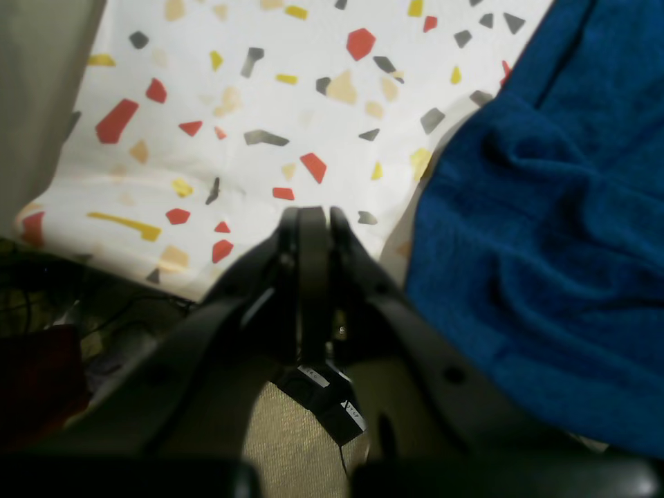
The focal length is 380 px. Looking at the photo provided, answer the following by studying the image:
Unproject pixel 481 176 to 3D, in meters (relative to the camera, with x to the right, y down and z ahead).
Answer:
(0.066, -0.033, 0.172)

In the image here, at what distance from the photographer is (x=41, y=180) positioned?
160 mm

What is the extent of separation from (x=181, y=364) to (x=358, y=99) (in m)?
0.145

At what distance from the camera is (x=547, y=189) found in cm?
17.2

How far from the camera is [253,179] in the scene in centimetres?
16.7

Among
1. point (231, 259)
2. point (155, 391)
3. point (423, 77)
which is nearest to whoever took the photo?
point (155, 391)

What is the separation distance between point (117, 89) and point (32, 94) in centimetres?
4.5

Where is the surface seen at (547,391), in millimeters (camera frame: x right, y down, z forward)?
(95, 63, 170)

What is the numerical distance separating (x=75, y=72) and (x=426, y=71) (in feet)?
0.520

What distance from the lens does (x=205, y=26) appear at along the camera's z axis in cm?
16.1

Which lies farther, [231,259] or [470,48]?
[470,48]

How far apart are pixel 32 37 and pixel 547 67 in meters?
0.233

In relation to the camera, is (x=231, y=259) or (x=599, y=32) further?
(x=599, y=32)

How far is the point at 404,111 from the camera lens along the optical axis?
174 millimetres

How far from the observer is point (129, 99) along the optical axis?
6.08 inches

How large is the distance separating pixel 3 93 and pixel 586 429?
300mm

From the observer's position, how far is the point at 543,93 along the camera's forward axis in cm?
17.6

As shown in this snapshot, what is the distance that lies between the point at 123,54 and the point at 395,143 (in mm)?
123

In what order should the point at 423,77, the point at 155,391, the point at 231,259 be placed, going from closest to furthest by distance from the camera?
the point at 155,391, the point at 231,259, the point at 423,77

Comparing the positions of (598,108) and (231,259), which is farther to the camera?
(598,108)

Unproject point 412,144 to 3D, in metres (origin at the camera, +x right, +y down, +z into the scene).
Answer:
(0.036, -0.048, 0.175)

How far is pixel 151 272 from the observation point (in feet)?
0.467

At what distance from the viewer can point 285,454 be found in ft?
3.173
